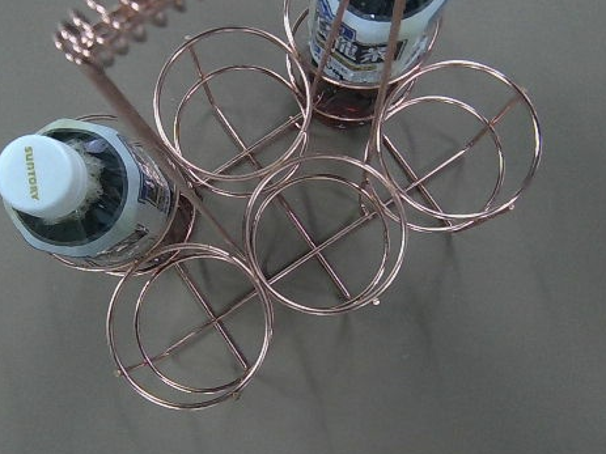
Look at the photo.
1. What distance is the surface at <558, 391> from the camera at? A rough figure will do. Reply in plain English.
The camera is 43 centimeters from the surface at <558, 391>.
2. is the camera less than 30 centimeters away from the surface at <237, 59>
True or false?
False.
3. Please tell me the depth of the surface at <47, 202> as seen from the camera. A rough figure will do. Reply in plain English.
About 22 centimeters.
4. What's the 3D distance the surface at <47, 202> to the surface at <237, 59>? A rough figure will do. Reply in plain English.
Straight line: 26 centimeters.
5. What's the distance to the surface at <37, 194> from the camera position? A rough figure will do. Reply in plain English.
Approximately 22 centimeters.
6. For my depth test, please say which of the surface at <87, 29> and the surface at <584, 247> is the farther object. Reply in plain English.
The surface at <584, 247> is further.
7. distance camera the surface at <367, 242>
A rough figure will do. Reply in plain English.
Roughly 44 centimeters.
